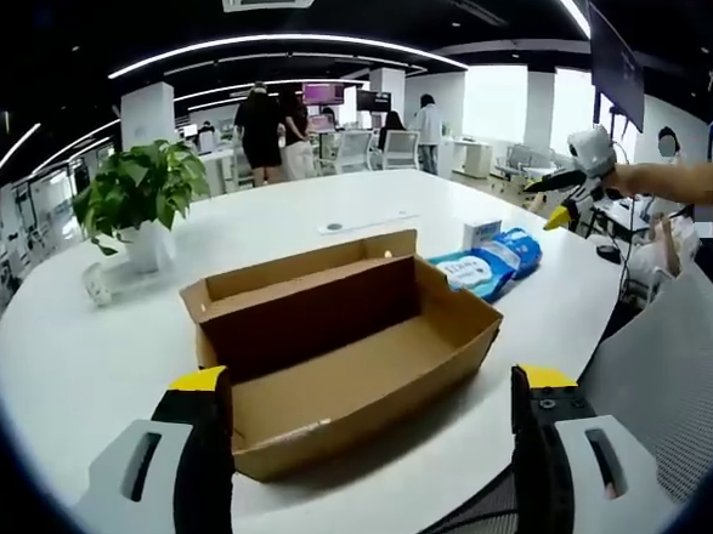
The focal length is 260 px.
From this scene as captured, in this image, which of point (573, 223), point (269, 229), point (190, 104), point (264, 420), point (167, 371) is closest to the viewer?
point (264, 420)

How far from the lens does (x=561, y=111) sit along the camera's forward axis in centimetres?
291.5

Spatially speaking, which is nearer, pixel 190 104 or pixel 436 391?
pixel 436 391

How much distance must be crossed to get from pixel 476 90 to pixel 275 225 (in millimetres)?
6058

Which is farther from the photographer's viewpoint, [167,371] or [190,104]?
[190,104]

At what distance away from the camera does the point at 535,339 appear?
307 mm

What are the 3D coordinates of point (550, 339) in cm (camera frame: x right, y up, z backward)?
(29.5, -11.5, -30.0)

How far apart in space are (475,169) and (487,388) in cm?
510.1

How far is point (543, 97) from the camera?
3118 millimetres

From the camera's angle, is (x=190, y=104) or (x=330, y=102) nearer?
(x=330, y=102)

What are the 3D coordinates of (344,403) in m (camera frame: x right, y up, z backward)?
(-0.015, -0.149, -0.253)

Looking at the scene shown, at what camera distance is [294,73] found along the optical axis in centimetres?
510.1

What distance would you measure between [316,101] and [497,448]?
3667mm

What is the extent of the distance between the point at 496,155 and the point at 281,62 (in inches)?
208.40

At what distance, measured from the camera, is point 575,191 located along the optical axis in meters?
0.288

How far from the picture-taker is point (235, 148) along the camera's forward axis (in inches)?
101.05

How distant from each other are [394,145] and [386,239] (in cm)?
291.0

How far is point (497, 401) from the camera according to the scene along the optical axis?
0.777 feet

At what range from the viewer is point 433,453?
0.647ft

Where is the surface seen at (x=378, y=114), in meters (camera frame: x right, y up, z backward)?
(0.319, 2.450, -3.609)

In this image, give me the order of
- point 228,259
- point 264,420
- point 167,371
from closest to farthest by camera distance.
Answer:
point 264,420 < point 167,371 < point 228,259

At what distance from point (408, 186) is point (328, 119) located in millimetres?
2918

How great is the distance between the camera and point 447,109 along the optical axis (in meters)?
5.158
